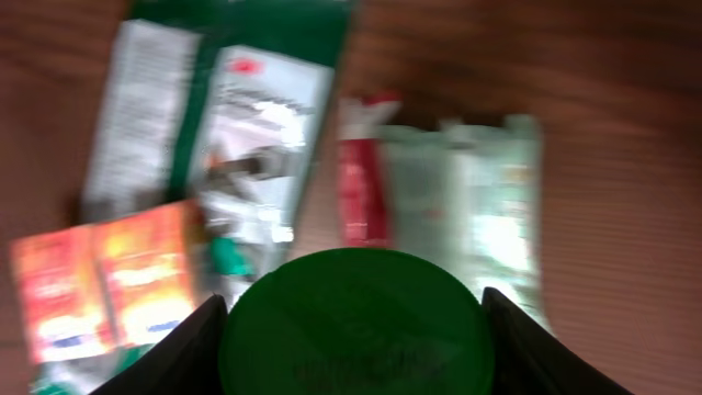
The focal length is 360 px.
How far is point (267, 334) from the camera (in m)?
0.07
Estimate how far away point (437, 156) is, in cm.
18.3
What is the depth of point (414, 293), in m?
0.08
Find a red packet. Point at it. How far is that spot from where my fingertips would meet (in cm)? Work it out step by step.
Where the fingertips would meet: pixel (347, 326), depth ≈ 9.5 cm
Red packet: pixel (67, 325), depth ≈ 19.9 cm
Forward = object depth − fingertip depth = 19.9 − 9.5 = 10.4 cm
Right of the fingertips ≈ -15.8 cm
Down from the fingertips ≈ 3.8 cm
Total distance = √(forward² + right² + down²) = √(10.4² + (-15.8)² + 3.8²) = 19.3 cm
